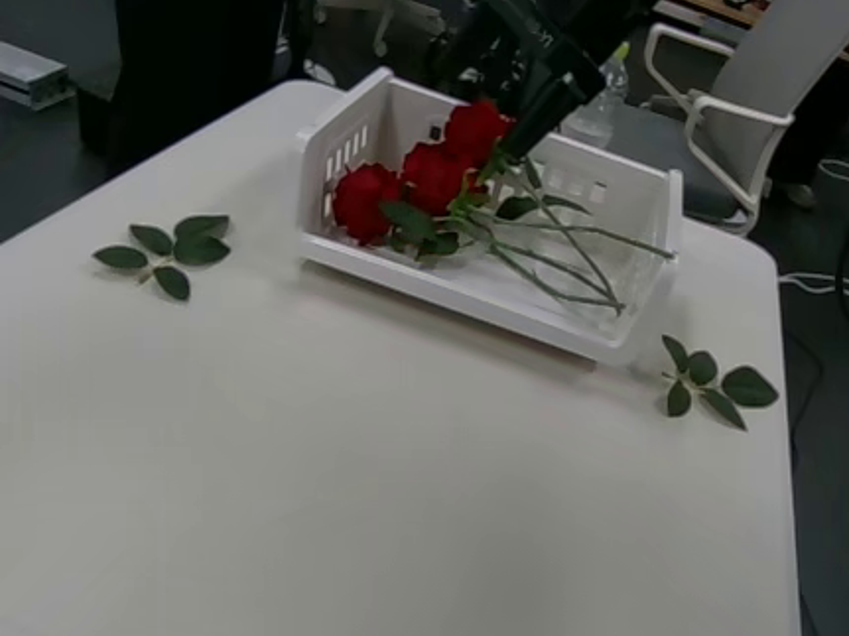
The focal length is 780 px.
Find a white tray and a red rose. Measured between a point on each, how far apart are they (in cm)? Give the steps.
White tray: at (383, 117), depth ≈ 87.8 cm
Red rose: at (359, 199), depth ≈ 75.0 cm
Gap in the image plane ≈ 13.2 cm
Depth gap = 87.8 - 75.0 = 12.8 cm
Total distance = √(gap in the image plane² + depth gap²) = √(13.2² + 12.8²) = 18.4 cm
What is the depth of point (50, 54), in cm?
259.4
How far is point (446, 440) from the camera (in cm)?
62.6
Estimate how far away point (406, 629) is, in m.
0.49
